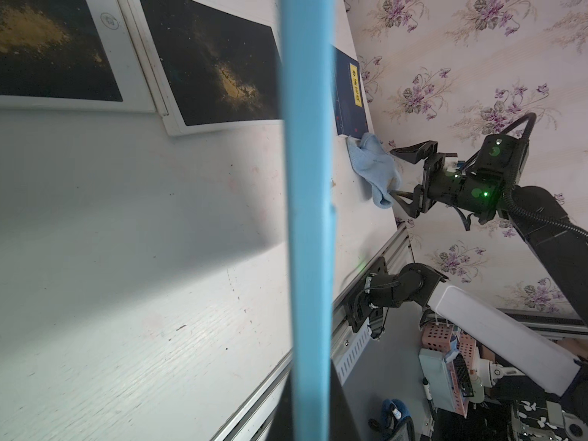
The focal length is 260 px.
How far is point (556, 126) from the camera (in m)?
0.568
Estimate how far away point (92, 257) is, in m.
0.213
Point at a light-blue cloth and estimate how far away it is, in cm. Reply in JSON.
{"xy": [372, 164], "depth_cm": 60.1}
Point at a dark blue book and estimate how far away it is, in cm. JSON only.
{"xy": [352, 126], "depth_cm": 58.8}
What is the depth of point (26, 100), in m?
0.193
